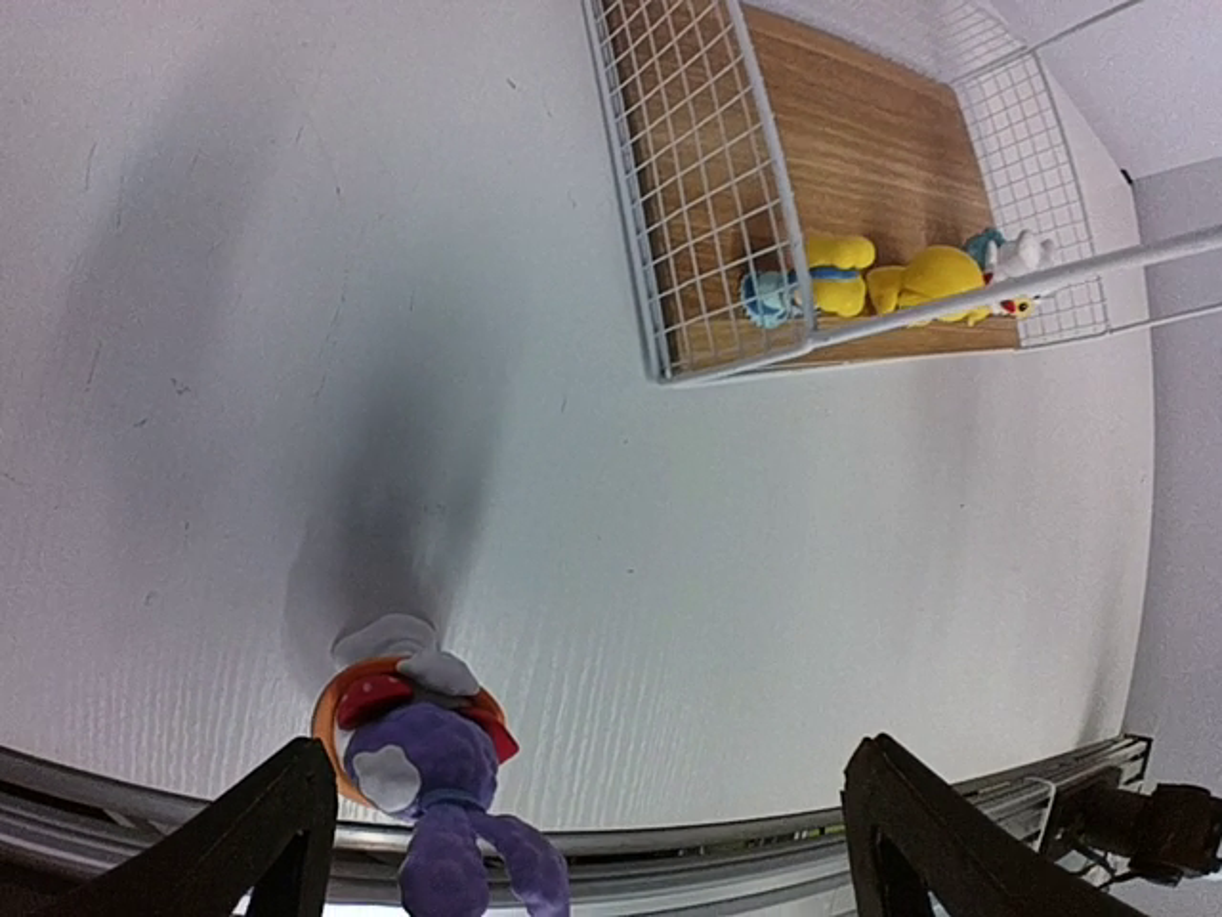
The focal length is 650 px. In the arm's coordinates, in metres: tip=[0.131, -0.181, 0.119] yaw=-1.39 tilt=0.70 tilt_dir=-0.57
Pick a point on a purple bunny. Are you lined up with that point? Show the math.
Purple bunny: at (422, 763)
Where the gripper would land, going straight down: (448, 668)
Gap right in the picture ≈ -0.014 m
Gap up in the picture ≈ -0.015 m
Picture right, in the arm's axes = (cos(yaw), sin(yaw)) = (cos(-1.39), sin(-1.39)) = (0.180, -0.984)
Picture up, in the arm's axes = (-sin(yaw), cos(yaw)) = (0.984, 0.180)
Move = gap right × picture right + gap up × picture up = -0.014 × (0.180, -0.984) + (-0.015) × (0.984, 0.180) = (-0.017, 0.011) m
New position = tip + move = (0.131, -0.181) + (-0.017, 0.011) = (0.114, -0.170) m
Distance to move = √((-0.017)² + 0.011²) = 0.02025 m
Lined up (within 0.02 m)? 0.02025 ≥ 0.02, so no
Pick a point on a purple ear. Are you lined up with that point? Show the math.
Purple ear: at (537, 868)
Where the gripper would land, going straight down: (448, 668)
Gap right in the picture ≈ 0.000 m
Gap up in the picture ≈ -0.029 m
Picture right, in the arm's axes = (cos(yaw), sin(yaw)) = (cos(-1.39), sin(-1.39)) = (0.180, -0.984)
Picture up, in the arm's axes = (-sin(yaw), cos(yaw)) = (0.984, 0.180)
Move = gap right × picture right + gap up × picture up = 0.000 × (0.180, -0.984) + (-0.029) × (0.984, 0.180) = (-0.029, -0.005) m
New position = tip + move = (0.131, -0.181) + (-0.029, -0.005) = (0.102, -0.186) m
Distance to move = √((-0.029)² + (-0.005)²) = 0.029 m
Lined up (within 0.02 m)? 0.029 ≥ 0.02, so no
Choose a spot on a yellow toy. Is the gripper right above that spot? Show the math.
Yellow toy: at (837, 258)
Where the gripper would land, going straight down: (448, 668)
Gap right in the picture ≈ 0.129 m
Gap up in the picture ≈ 0.125 m
Picture right, in the arm's axes = (cos(yaw), sin(yaw)) = (cos(-1.39), sin(-1.39)) = (0.180, -0.984)
Picture up, in the arm's axes = (-sin(yaw), cos(yaw)) = (0.984, 0.180)
Move = gap right × picture right + gap up × picture up = 0.129 × (0.180, -0.984) + 0.125 × (0.984, 0.180) = (0.146, -0.104) m
New position = tip + move = (0.131, -0.181) + (0.146, -0.104) = (0.277, -0.285) m
Distance to move = √(0.146² + (-0.104)²) = 0.179 m
Lined up (within 0.02 m)? 0.179 ≥ 0.02, so no
